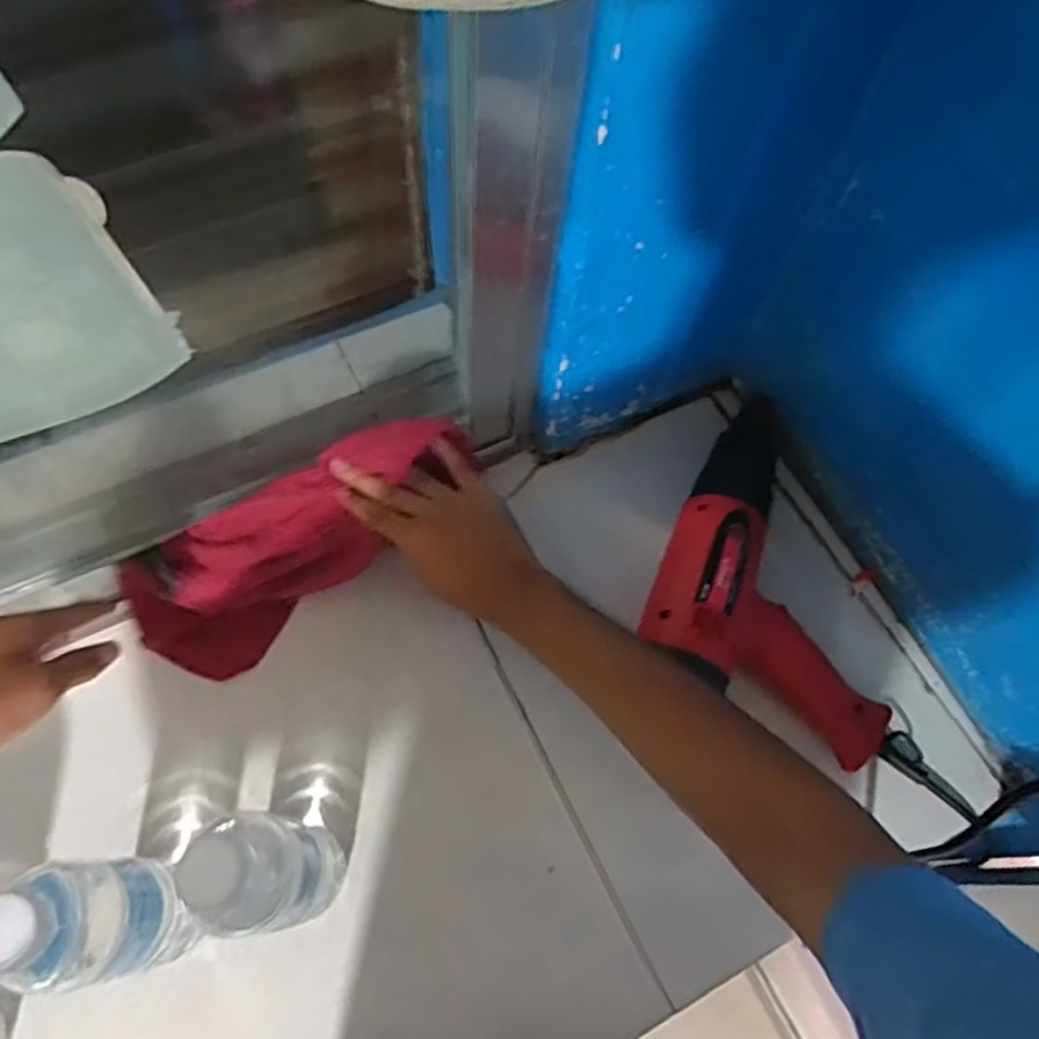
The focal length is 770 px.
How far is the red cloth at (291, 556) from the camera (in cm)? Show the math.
Edges: (142, 641), (470, 457)
True span ≈ 27.2 cm
Apparent span = √((470 − 142)² + (641 − 457)²) = 376 px
Depth = focal length × true span ÷ apparent span = 770 × 27.2 ÷ 376 = 55.7 cm
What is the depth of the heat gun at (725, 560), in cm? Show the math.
Edges: (719, 435), (853, 773)
True span ≈ 28.0 cm
Apparent span = √((853 − 719)² + (773 − 435)²) = 364 px
Depth = focal length × true span ÷ apparent span = 770 × 28.0 ÷ 364 = 59.2 cm
